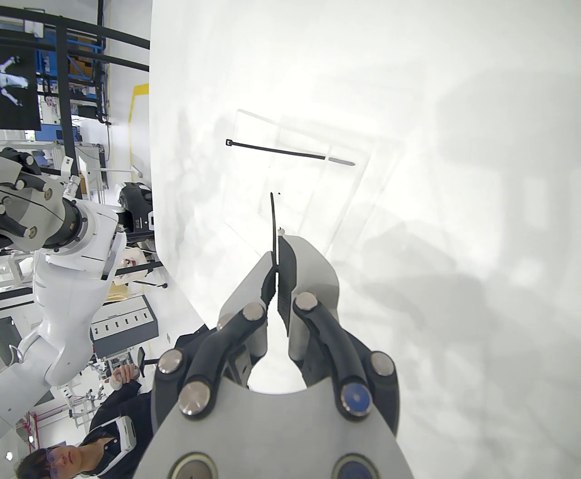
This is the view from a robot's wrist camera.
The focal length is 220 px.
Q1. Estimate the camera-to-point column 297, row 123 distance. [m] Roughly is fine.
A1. roughly 0.18 m

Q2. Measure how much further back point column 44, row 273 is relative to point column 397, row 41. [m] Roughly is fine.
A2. roughly 0.18 m

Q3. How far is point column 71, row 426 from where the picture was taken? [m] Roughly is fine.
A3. roughly 3.13 m

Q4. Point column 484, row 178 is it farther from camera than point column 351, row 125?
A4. no

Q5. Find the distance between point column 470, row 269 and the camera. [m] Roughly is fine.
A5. roughly 0.11 m

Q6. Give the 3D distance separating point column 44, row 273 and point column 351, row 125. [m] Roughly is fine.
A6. roughly 0.44 m

